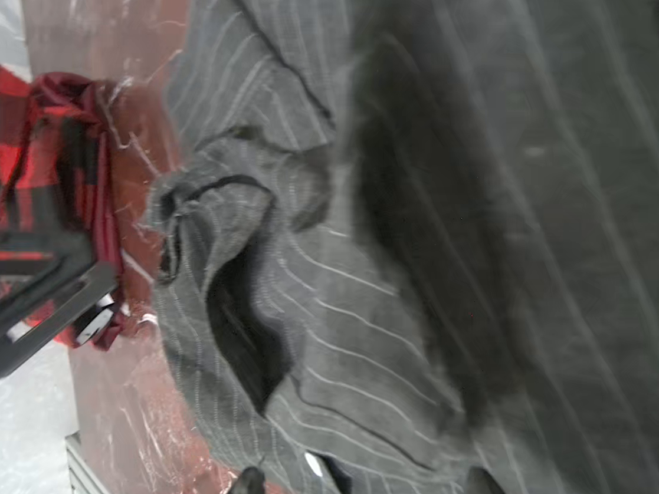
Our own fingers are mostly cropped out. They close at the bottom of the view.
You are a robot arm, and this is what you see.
The arm's lateral step to align the jaws with the cloth at x=26, y=131 is 0.287 m to the left.
Per the wrist feed, pointing the jaws at the cloth at x=26, y=131 needs a move up.
